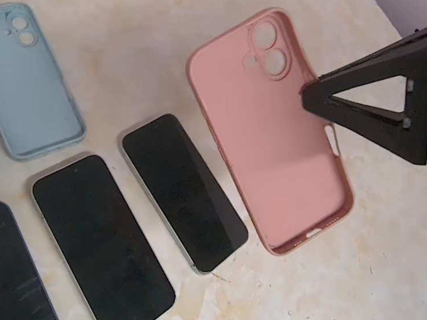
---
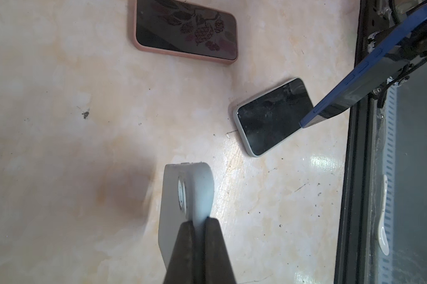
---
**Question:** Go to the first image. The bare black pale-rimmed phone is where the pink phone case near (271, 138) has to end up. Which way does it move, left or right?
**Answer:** Left.

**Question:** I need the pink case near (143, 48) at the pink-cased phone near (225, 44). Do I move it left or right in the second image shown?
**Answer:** Right.

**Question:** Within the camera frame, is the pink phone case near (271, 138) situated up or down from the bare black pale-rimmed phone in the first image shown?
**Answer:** Up.

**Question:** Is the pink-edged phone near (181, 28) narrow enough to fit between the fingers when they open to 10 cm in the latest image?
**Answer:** Yes.

